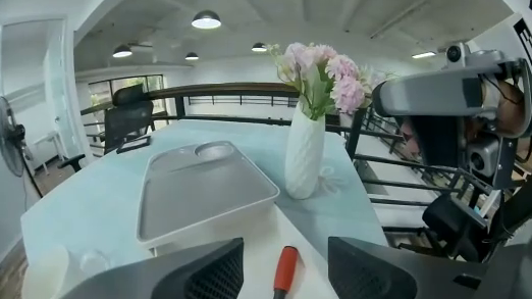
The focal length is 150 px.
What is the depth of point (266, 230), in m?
0.231
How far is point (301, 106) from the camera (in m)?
0.255
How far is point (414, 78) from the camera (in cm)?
7.3
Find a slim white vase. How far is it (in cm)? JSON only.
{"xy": [304, 152], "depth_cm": 27.7}
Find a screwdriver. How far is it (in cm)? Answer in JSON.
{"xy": [288, 257], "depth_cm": 18.8}
